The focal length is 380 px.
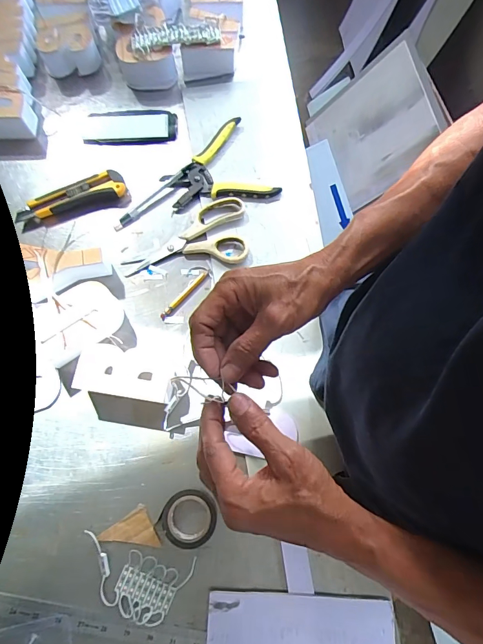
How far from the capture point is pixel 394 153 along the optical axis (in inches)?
49.82

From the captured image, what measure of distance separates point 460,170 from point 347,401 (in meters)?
0.223

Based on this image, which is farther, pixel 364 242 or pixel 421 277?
pixel 364 242

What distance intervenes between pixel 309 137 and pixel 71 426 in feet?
4.673

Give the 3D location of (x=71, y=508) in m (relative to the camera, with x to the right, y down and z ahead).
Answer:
(-0.200, 0.220, 0.446)

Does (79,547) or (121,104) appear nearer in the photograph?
(79,547)

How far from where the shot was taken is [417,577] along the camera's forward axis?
0.251 m

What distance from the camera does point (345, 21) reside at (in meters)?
1.696

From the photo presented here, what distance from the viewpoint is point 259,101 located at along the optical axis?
2.034ft

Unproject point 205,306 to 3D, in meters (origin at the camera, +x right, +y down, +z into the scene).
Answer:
(-0.029, -0.012, 0.299)

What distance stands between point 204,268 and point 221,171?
157 millimetres

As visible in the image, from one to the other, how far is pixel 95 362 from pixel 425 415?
1.192ft

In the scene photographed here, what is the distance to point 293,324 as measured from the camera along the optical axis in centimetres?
29.8

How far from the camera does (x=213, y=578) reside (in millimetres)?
426

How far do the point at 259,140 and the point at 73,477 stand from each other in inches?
21.46

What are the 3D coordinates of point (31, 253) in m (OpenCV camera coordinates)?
(-0.270, -0.089, 0.487)

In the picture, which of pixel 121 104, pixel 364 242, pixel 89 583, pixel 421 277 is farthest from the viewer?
pixel 121 104

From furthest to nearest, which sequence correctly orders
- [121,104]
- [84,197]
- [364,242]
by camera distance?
[121,104], [84,197], [364,242]

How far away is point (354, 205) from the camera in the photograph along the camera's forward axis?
133.8 centimetres

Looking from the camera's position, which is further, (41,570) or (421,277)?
(41,570)

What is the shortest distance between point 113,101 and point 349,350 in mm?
537

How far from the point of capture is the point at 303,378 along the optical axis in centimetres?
48.6

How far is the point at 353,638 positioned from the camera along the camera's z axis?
406 mm
